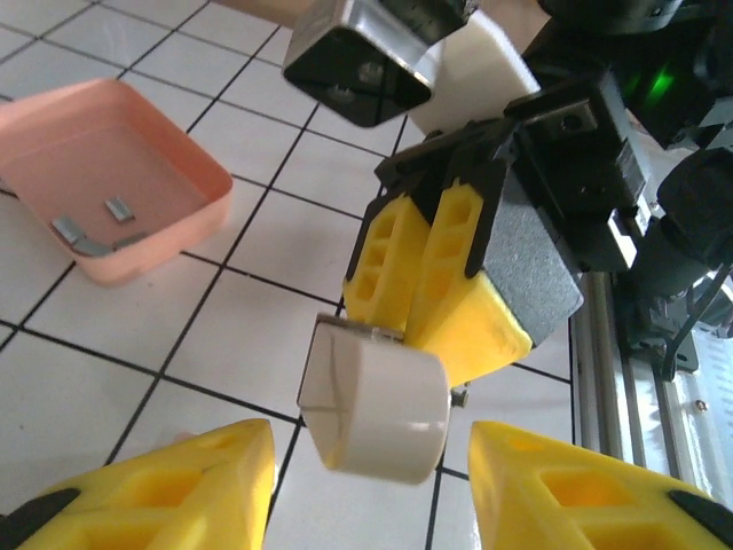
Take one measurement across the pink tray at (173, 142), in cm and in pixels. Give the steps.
Real span ≈ 13.2 cm
Opposite edges: (46, 226), (164, 115)
Apparent span = sqrt((164 - 46)^2 + (226 - 115)^2) = 162 px
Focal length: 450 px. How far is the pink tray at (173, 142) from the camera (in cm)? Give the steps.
Distance = focal length * real span / apparent span = 450 * 13.2 / 162 = 36.7 cm
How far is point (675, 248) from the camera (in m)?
0.387
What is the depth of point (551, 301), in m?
0.144
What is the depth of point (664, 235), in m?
0.393
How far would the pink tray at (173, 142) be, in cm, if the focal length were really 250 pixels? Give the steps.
Distance = focal length * real span / apparent span = 250 * 13.2 / 162 = 20.4 cm
